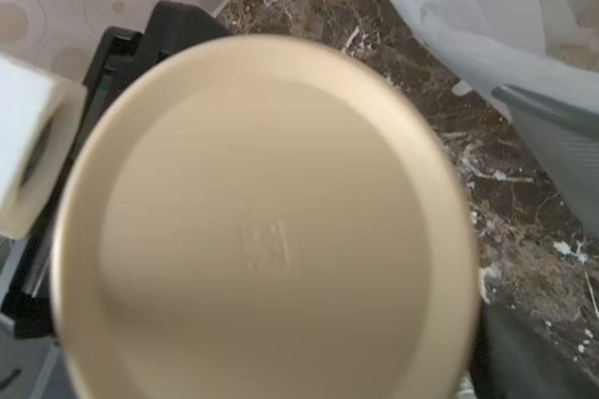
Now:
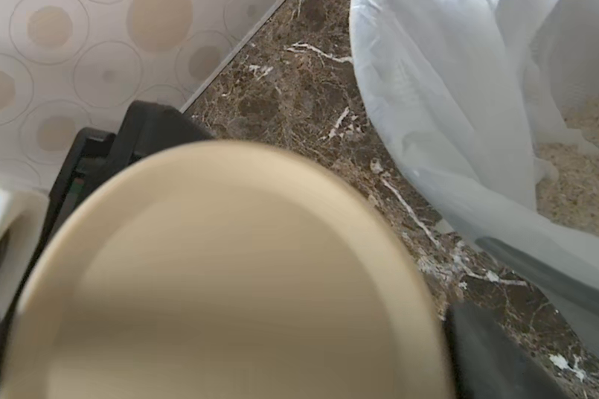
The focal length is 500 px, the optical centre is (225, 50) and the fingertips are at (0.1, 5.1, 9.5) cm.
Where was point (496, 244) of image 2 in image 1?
[512, 90]
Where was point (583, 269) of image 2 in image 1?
[593, 102]
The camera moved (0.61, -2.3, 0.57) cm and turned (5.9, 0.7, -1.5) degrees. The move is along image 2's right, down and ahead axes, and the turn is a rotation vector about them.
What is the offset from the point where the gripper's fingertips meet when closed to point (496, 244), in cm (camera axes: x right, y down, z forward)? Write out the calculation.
Same point in image 1: (512, 90)
Lens distortion: small, but non-square pixels can throw off triangulation
Estimated depth ≈ 14.6 cm
Right of the camera ≈ 7.9 cm
Down from the camera ≈ 5.3 cm
Offset = (right, down, depth) - fingertips = (7.9, 5.3, 14.6) - (0.1, 5.1, 9.5) = (7.8, 0.2, 5.1) cm
Is that point where the fingertips would close? no
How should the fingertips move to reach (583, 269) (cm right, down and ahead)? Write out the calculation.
Same point in image 1: (593, 102)
Lens distortion: small, but non-square pixels can throw off triangulation
Estimated depth ≈ 12.8 cm
Right of the camera ≈ 9.2 cm
Down from the camera ≈ 5.2 cm
Offset = (right, down, depth) - fingertips = (9.2, 5.2, 12.8) - (0.1, 5.1, 9.5) = (9.1, 0.1, 3.3) cm
Is that point where the fingertips would close? no
